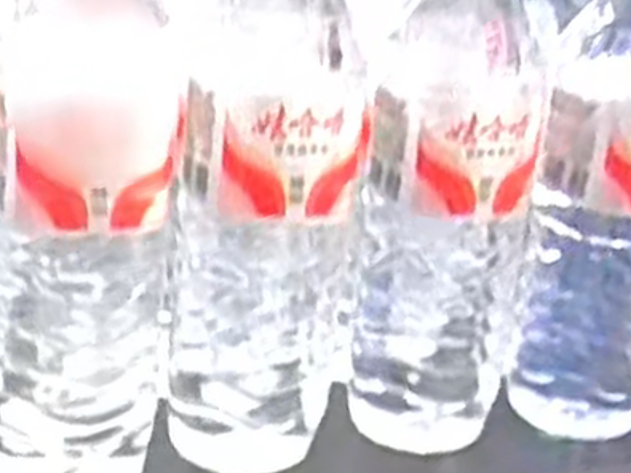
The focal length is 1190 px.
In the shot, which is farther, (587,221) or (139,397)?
(587,221)

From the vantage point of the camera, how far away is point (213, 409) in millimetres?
454

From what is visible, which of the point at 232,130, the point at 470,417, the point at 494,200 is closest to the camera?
the point at 232,130

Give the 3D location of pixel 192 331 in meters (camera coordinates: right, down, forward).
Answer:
(-0.046, 0.036, 0.445)

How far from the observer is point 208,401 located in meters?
0.451

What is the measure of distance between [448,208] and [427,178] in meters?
0.015

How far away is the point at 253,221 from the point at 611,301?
182 mm

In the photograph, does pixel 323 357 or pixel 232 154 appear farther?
pixel 323 357

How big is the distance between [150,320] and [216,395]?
38 mm

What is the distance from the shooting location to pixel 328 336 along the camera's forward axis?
1.627 ft

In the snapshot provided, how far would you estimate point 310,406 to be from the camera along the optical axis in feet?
1.616

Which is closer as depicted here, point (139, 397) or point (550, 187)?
point (139, 397)

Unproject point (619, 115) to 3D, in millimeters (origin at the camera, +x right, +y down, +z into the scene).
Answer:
(123, -49, 480)

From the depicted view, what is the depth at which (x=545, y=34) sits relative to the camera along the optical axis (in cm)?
51.2

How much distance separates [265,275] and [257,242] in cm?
1.5

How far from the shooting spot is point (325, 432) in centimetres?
49.8

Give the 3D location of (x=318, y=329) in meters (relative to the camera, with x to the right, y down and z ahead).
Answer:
(0.001, 0.038, 0.482)

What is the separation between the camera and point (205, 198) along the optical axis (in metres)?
0.433

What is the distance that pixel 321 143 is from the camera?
1.401 feet

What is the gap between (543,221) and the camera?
521 millimetres

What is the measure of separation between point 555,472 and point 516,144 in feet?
0.506

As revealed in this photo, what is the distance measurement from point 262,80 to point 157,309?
0.096 m

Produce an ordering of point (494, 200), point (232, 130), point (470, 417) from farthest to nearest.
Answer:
point (470, 417)
point (494, 200)
point (232, 130)
